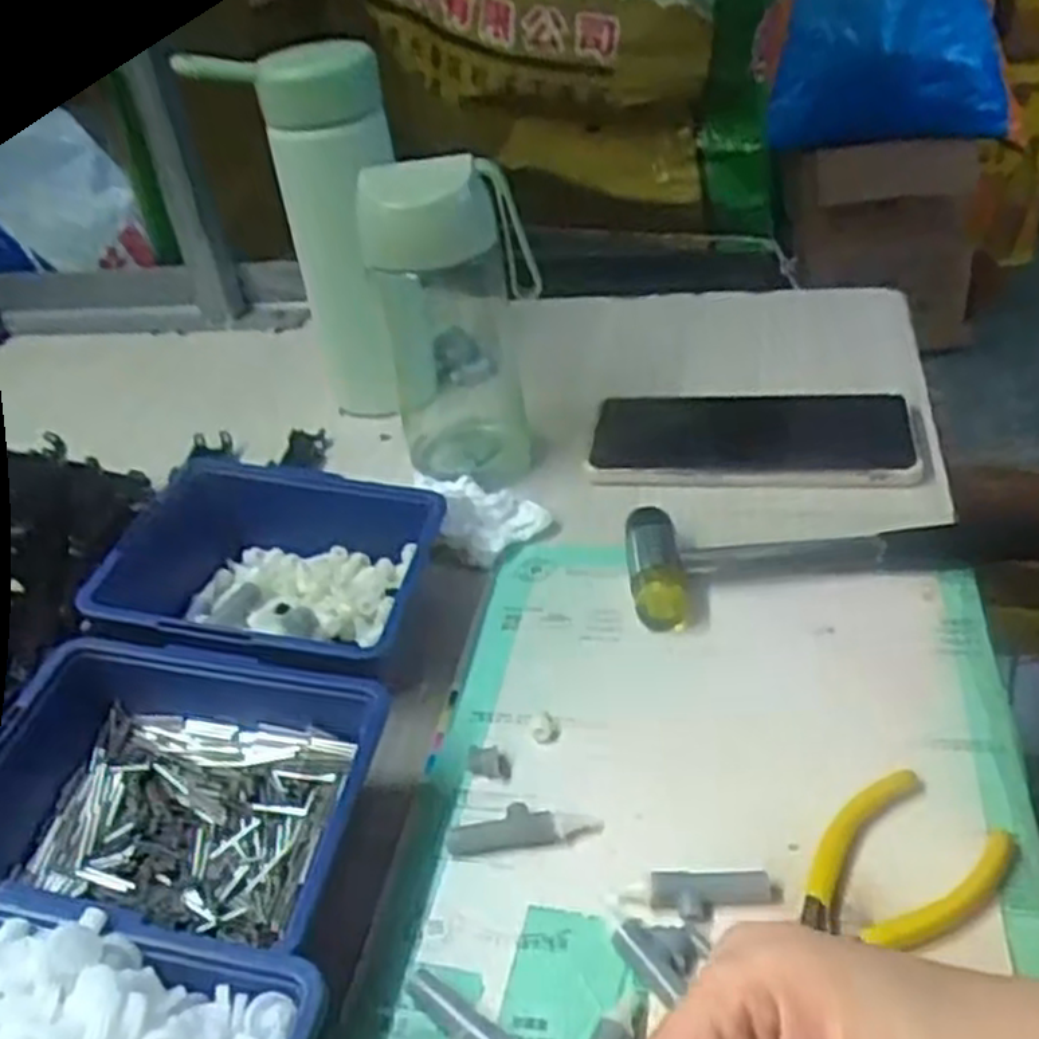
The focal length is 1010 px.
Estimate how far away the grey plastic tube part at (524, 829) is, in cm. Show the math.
Edges: (445, 843), (603, 823)
True size ≈ 5.5 cm
Apparent size = √((603 - 445)² + (843 - 823)²) = 159 px
Depth = focal length × true size / apparent size = 1010 × 5.5 / 159 = 34.9 cm
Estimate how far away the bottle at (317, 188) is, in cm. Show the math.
Edges: (212, 56), (388, 416)
True size ≈ 21.9 cm
Apparent size = √((388 - 212)² + (416 - 56)²) = 401 px
Depth = focal length × true size / apparent size = 1010 × 21.9 / 401 = 55.2 cm
